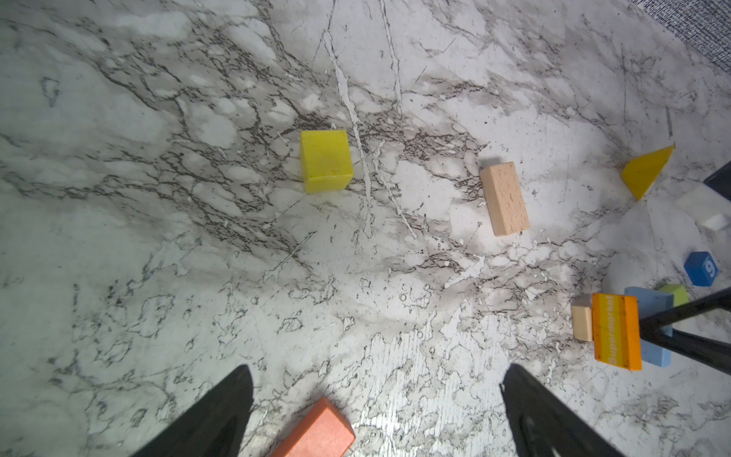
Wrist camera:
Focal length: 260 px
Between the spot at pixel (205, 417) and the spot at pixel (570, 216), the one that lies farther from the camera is the spot at pixel (570, 216).
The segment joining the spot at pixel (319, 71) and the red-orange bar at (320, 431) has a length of 23.6 centimetres.
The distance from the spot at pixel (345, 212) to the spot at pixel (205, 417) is 14.0 centimetres.
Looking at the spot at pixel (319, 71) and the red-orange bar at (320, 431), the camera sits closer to the red-orange bar at (320, 431).
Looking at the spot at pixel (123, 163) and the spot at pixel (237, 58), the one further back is the spot at pixel (237, 58).
